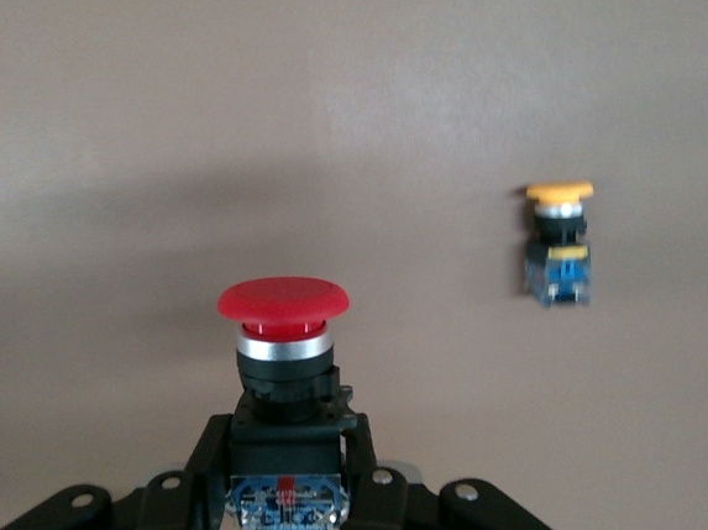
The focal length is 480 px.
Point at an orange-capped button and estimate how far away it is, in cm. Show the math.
Position in the image: (559, 242)
Opposite edges: (554, 183), (562, 303)
Size in pixels = sqrt((562 - 554)**2 + (303 - 183)**2) = 120 px
Physical size ~ 7.8 cm
Distance = focal length * physical size / size in pixels = 480 * 7.8 / 120 = 31.2 cm
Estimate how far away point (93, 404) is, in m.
0.377
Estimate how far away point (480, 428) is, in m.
0.368
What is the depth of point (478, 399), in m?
0.362
